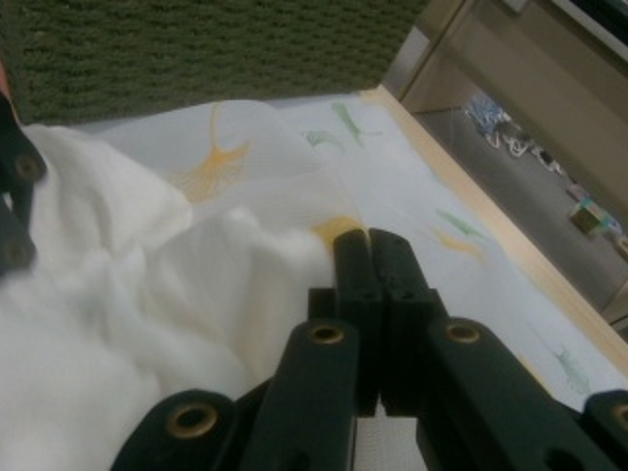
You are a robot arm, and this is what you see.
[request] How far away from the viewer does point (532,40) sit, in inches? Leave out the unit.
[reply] 54.0
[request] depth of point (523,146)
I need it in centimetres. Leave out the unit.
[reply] 207.7
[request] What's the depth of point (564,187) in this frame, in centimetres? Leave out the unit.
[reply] 208.6
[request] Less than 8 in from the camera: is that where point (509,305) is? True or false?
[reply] false
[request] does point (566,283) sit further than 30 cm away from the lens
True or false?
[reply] true
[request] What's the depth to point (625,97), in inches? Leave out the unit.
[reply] 50.3
